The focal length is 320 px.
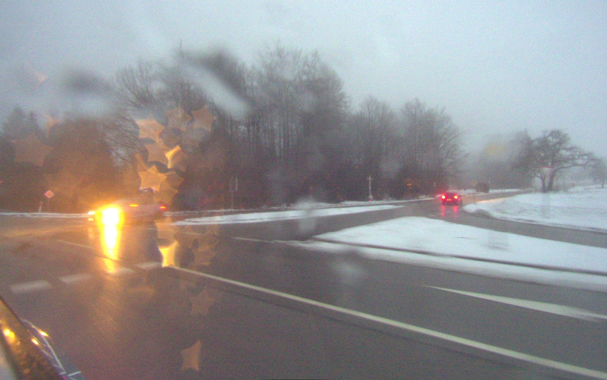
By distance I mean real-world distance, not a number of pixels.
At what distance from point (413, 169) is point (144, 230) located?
49805mm

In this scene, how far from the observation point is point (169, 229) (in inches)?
561

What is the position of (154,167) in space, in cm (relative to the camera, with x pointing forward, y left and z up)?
(4696, 2150, 310)

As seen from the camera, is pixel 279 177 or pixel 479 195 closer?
pixel 479 195

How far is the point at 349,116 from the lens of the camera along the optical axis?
2043 millimetres

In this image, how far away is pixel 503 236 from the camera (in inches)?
365

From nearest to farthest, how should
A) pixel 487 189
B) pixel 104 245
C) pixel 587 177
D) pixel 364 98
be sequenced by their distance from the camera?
pixel 364 98, pixel 104 245, pixel 587 177, pixel 487 189

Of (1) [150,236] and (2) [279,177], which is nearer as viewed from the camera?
(1) [150,236]

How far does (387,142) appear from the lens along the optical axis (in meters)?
2.08

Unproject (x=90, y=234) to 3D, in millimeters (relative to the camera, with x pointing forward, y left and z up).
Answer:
(12775, 8434, -1784)

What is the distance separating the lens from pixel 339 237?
968 cm

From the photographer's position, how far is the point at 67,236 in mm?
11958

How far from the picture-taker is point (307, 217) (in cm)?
1983

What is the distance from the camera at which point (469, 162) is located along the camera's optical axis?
114 feet

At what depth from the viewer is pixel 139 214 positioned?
17328 mm

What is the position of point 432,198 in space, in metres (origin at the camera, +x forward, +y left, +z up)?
(63.03, -26.79, -1.78)

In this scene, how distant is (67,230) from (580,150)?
25334 mm

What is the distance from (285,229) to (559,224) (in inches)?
509

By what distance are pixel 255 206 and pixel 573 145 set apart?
97.4ft

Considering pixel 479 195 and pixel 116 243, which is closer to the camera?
pixel 116 243

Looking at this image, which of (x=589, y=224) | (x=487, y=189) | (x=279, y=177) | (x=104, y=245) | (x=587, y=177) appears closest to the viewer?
(x=104, y=245)

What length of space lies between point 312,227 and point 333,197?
3072 centimetres

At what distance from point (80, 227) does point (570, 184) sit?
2502 cm
